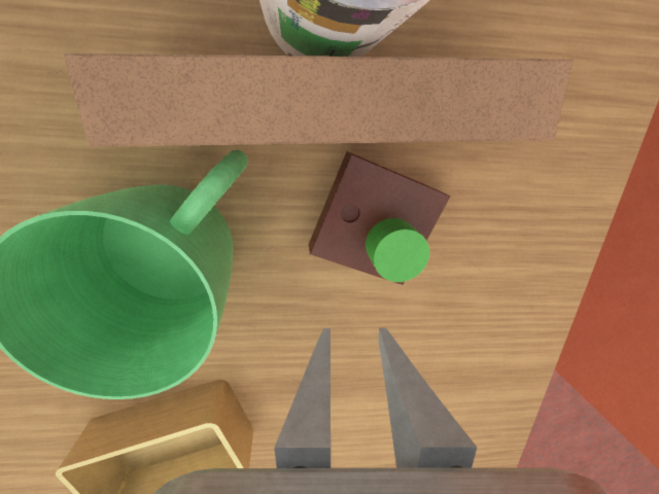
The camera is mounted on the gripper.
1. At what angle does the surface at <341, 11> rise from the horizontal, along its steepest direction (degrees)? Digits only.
90
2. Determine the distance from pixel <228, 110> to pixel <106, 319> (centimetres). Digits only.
14.9
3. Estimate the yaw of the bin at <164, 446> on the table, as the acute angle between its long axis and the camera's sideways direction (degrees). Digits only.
16
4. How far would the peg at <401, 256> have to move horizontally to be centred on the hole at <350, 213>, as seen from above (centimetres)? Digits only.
3.4
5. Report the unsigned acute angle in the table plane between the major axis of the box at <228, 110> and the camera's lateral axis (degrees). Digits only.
0
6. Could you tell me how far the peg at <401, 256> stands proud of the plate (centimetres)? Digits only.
2.3
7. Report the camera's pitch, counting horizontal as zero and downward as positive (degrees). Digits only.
67
